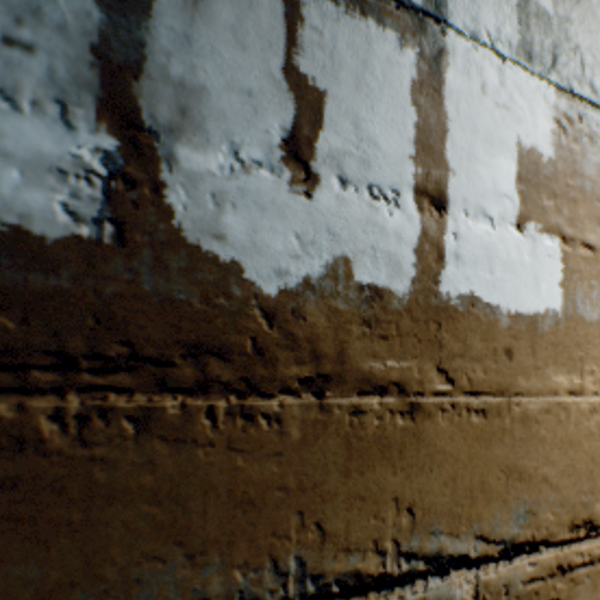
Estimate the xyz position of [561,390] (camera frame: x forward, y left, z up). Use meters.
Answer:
(1.39, -0.56, -0.19)

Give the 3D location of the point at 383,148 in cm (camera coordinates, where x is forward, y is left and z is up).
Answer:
(117, -15, 25)

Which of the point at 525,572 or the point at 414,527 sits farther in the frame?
the point at 525,572

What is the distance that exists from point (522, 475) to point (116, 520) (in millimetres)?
778

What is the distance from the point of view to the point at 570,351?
1.42m

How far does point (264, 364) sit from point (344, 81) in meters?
0.47

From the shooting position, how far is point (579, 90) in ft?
4.94

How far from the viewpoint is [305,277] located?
3.47 ft

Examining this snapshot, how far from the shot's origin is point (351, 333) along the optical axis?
3.60 ft

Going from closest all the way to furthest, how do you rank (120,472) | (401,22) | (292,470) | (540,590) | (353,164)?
(120,472), (292,470), (353,164), (401,22), (540,590)

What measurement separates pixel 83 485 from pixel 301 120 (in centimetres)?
59

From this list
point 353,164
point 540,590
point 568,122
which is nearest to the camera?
point 353,164

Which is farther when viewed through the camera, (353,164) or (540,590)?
(540,590)

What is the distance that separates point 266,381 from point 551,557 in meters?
0.76

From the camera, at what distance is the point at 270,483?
100 cm

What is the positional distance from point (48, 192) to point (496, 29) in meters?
0.92

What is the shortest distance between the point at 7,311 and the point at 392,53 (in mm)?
729

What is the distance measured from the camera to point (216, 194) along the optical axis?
39.1 inches

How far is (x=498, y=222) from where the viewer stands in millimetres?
1315

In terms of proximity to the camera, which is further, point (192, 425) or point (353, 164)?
point (353, 164)

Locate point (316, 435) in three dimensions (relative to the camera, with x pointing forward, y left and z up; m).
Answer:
(1.04, -0.03, -0.20)

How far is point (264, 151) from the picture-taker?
1.04 meters

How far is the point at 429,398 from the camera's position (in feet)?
3.86
